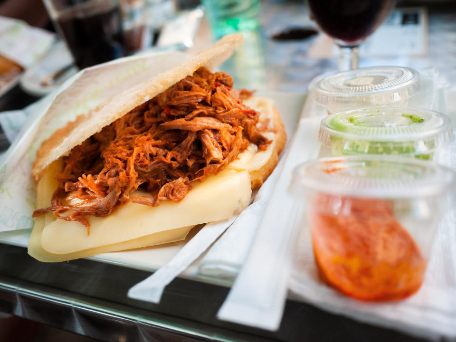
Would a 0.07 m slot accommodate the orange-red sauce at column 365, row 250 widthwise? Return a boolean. True
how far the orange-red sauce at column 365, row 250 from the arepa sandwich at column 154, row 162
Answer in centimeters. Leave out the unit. 11.5
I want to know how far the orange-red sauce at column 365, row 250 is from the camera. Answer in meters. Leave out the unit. 0.173
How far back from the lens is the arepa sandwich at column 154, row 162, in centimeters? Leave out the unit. 24.5
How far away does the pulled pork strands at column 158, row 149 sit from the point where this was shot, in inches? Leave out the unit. 9.8
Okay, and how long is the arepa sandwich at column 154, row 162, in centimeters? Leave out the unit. 13.8
